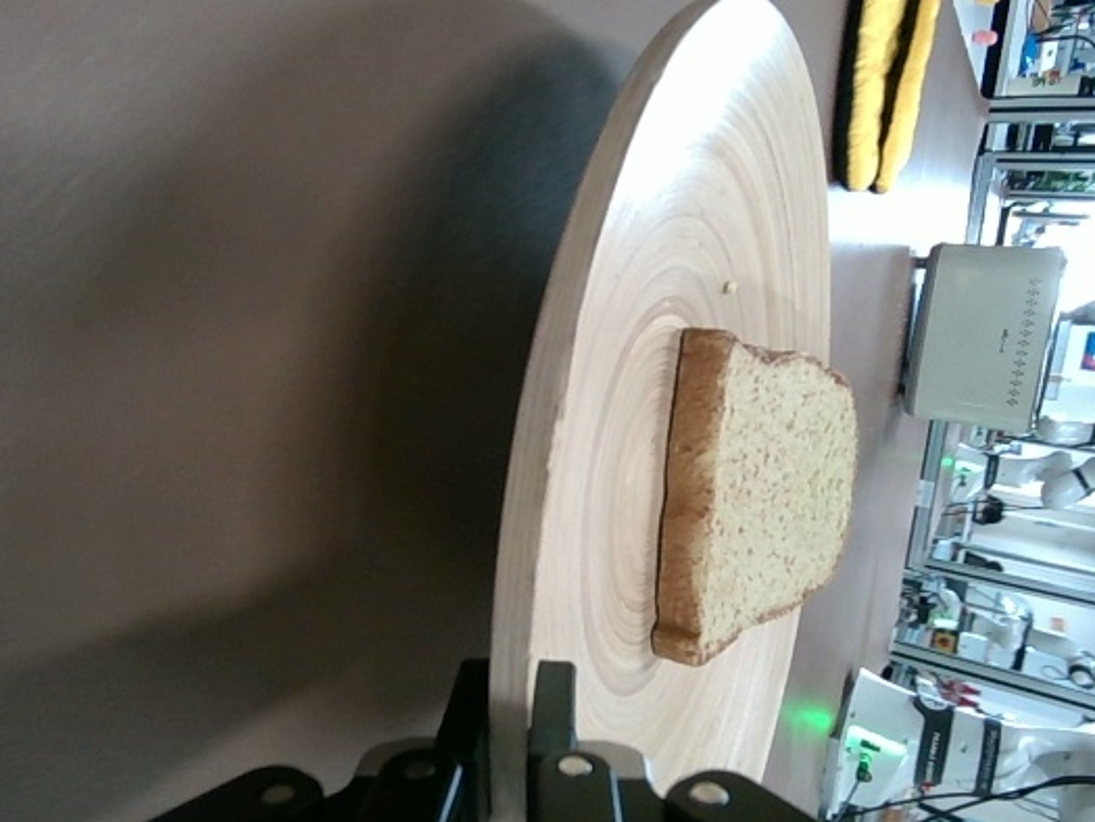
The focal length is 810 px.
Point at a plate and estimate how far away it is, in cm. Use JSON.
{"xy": [726, 197], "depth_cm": 26.8}
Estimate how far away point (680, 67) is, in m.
0.190
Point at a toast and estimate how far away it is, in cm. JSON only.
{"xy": [758, 489], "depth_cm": 30.4}
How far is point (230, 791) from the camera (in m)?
0.112
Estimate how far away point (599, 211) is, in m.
0.156
